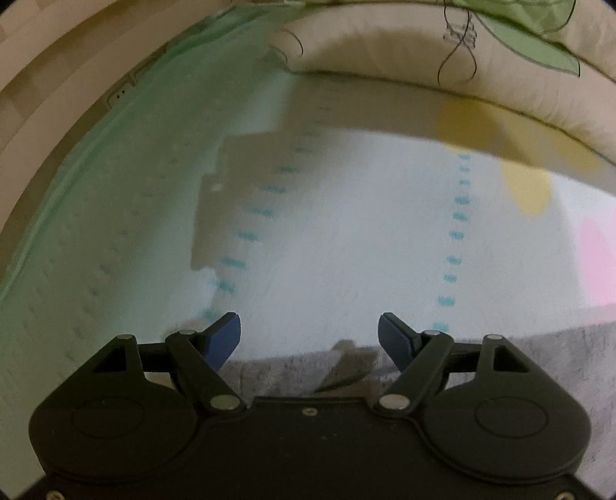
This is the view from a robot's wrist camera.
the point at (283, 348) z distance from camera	0.156m.
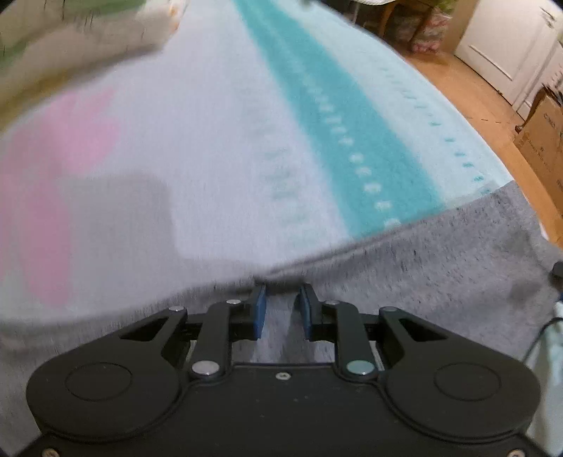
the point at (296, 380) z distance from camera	0.055m.
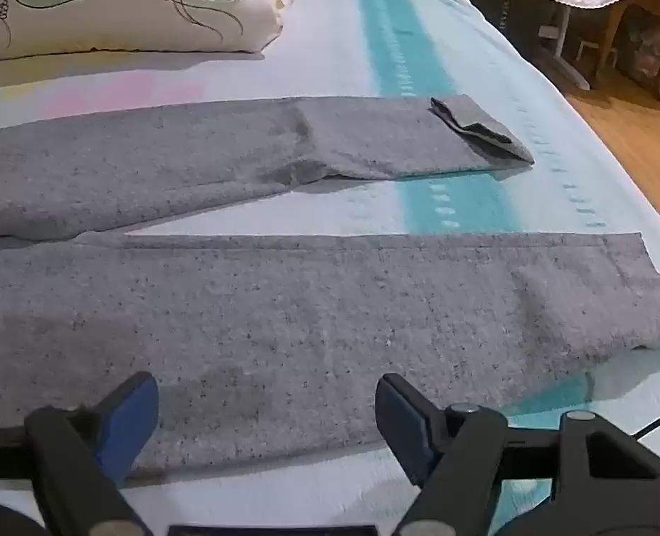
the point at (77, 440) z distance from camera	0.074m.
